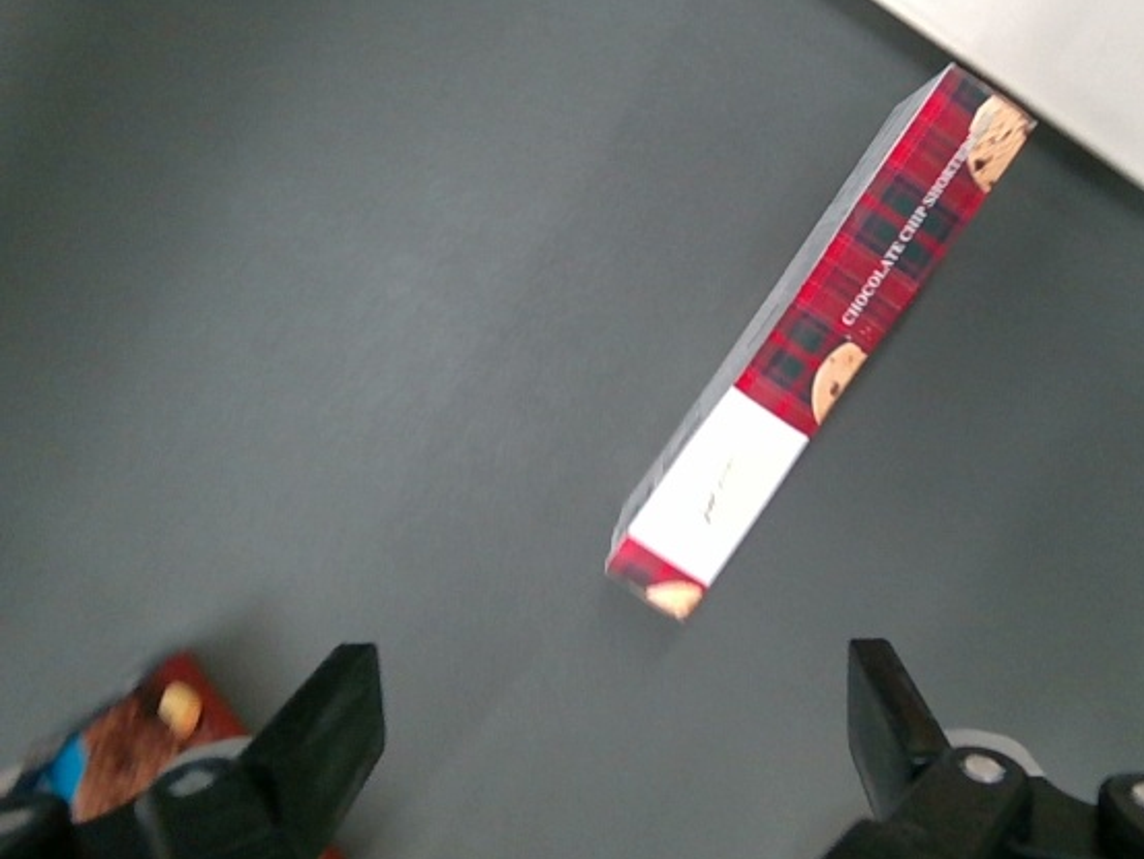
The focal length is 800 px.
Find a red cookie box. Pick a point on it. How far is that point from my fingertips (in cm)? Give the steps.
Where the fingertips would meet: at (607, 643), depth ~ 16.3 cm
Red cookie box: at (827, 325), depth ~ 31.1 cm
Forward = object depth - fingertip depth = 31.1 - 16.3 = 14.8 cm
Right of the fingertips ~ 7.4 cm
Down from the fingertips ~ -7.6 cm
Distance = sqrt(forward**2 + right**2 + down**2) = sqrt(14.8**2 + 7.4**2 + (-7.6)**2) = 18.2 cm
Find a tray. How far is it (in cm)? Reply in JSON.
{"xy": [1095, 5], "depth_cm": 37.5}
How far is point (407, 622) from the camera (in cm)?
42.3
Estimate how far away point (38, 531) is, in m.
0.412
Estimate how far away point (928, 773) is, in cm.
10.3
